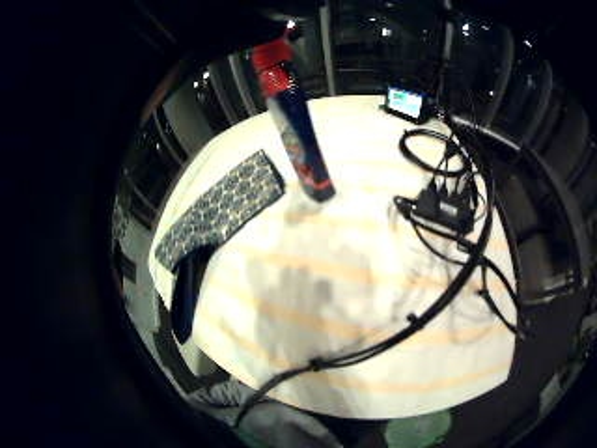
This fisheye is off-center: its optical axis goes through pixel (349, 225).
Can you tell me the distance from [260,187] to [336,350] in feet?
0.934

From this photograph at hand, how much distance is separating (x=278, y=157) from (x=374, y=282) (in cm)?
32.2

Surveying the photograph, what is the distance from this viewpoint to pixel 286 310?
16.0cm

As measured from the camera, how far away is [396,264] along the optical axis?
0.176 meters

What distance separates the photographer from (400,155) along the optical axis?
0.263 meters

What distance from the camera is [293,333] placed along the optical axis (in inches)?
5.72

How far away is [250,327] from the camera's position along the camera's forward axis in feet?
0.485

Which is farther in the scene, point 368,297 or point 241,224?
point 241,224

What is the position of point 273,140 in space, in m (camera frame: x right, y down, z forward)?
(-0.219, -0.243, 0.357)

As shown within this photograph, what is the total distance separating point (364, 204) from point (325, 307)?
14.7 centimetres

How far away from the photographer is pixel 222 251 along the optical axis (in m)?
0.212

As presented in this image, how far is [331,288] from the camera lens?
0.170m

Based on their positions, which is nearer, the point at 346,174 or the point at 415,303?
the point at 415,303

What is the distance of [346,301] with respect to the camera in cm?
16.1

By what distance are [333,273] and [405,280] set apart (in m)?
0.087

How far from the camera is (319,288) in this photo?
6.75 inches

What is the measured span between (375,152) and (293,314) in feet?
0.984

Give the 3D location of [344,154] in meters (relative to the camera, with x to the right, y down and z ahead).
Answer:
(-0.011, -0.140, 0.277)

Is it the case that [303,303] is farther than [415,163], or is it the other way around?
[415,163]

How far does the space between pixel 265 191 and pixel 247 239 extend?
0.091 m

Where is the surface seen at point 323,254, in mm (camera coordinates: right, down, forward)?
(-33, 36, 190)
